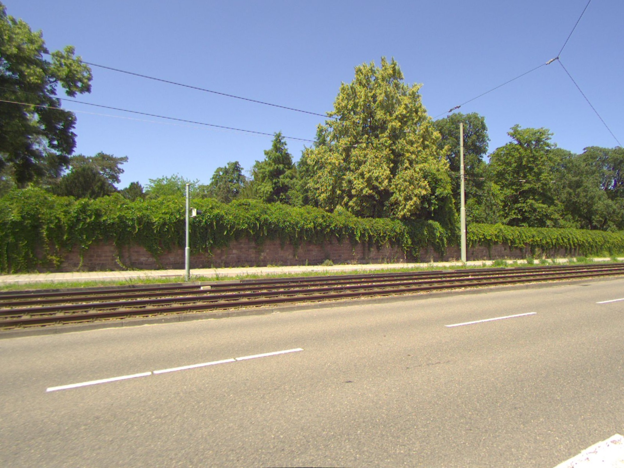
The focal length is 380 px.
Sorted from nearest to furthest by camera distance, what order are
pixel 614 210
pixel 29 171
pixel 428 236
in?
pixel 29 171
pixel 428 236
pixel 614 210

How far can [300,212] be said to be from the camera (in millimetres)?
22723

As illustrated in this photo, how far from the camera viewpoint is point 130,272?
15741mm

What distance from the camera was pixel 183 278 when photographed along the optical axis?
14.3 m

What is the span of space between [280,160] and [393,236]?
63.8 feet

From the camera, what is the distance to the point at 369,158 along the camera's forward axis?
27283mm

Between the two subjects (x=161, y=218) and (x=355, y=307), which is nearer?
(x=355, y=307)

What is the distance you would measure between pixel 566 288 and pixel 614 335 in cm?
719

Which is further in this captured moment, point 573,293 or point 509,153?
point 509,153

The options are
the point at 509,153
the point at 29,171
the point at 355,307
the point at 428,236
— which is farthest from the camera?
the point at 509,153

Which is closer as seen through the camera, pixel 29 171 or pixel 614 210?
pixel 29 171

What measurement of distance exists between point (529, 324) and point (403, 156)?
23197 millimetres

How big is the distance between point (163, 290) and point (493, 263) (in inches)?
821

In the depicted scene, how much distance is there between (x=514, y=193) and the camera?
142 ft

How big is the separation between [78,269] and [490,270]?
19788mm

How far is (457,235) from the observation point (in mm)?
30714

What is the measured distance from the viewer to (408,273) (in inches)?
673

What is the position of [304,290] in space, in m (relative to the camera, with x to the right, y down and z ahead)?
(-0.23, 1.74, 12.24)

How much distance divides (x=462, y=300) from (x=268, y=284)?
6.41 meters

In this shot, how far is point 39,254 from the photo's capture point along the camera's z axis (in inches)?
638

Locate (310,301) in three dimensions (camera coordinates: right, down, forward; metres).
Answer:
(-0.03, 1.53, 9.04)

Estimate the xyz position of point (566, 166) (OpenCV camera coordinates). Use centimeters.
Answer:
(3572, -912, 5422)

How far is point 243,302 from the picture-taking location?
376 inches
